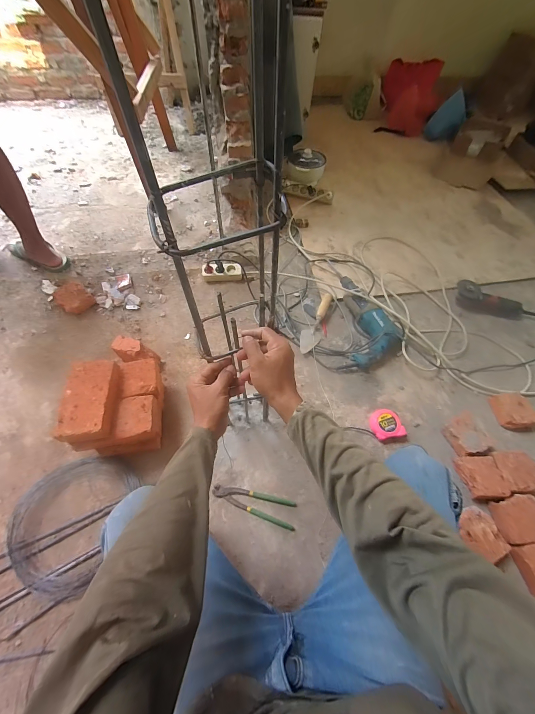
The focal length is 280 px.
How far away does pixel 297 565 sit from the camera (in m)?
0.664

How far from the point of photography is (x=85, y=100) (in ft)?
6.215

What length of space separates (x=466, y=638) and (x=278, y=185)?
42.3 centimetres

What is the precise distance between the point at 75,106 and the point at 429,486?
9.325ft

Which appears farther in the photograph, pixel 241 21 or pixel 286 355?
pixel 241 21

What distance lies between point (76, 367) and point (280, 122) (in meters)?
0.715

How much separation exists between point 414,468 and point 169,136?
1.926 metres

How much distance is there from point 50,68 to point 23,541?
2.676 meters

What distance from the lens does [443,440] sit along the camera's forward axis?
2.699ft

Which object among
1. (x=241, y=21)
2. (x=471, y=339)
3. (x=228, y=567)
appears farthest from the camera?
(x=471, y=339)

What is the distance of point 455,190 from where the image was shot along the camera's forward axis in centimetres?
144.6

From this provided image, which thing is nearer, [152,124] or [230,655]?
[230,655]

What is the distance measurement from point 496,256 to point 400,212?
465mm

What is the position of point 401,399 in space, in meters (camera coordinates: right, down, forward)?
(0.437, 0.139, 0.901)

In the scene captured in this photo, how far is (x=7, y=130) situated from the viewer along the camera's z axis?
1654 millimetres

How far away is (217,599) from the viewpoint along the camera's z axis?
1.424 ft

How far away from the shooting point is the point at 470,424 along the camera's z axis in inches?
32.59

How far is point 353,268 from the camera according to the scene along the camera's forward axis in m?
1.146

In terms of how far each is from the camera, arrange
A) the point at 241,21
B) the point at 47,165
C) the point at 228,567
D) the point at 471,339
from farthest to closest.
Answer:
the point at 47,165
the point at 471,339
the point at 241,21
the point at 228,567

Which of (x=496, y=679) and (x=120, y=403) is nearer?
(x=496, y=679)

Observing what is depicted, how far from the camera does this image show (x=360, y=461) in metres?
0.348

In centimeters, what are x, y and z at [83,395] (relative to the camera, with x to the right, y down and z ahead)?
(-43.9, 9.2, 66.0)

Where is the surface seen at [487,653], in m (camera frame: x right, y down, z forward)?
(0.164, 0.221, 0.206)
